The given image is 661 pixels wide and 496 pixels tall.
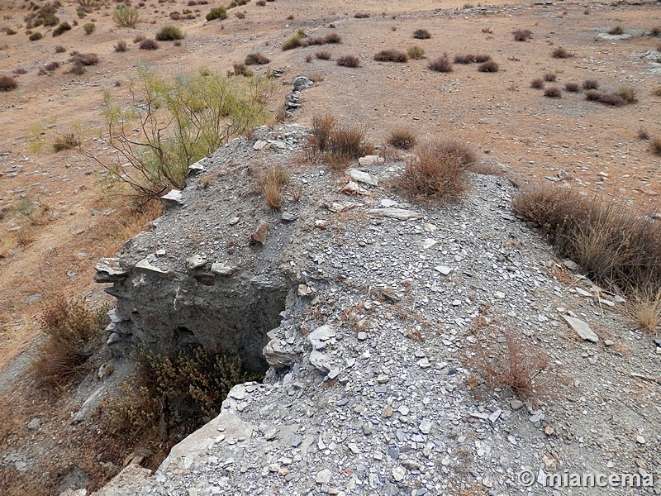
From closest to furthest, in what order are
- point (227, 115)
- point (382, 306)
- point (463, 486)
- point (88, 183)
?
point (463, 486), point (382, 306), point (227, 115), point (88, 183)

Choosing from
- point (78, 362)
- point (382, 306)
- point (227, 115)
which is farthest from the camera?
point (227, 115)

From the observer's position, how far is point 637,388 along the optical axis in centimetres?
320

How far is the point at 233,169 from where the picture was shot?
631 cm

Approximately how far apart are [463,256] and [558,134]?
7.32m

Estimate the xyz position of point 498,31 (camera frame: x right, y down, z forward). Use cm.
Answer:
(847, -1092, 2017)

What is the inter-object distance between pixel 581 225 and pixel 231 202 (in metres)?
4.45

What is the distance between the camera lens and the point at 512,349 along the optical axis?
10.7 feet

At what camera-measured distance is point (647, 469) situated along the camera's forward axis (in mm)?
2686

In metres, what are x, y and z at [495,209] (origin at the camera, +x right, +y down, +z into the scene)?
(2.11, -0.49, 5.12)

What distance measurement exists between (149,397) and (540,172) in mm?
7872

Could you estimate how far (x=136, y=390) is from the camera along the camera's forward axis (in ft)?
18.4

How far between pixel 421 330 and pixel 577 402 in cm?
127

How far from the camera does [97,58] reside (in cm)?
1956

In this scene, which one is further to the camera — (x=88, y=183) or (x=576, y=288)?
(x=88, y=183)

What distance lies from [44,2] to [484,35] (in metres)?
34.4

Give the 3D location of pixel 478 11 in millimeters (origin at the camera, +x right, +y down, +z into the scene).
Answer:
(8931, -14206, 24125)

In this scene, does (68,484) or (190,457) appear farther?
(68,484)

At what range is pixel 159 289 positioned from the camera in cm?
534

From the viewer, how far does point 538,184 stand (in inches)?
257

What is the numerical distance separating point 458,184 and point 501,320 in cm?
213

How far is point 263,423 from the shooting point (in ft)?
10.8

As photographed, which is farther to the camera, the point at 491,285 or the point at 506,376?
the point at 491,285
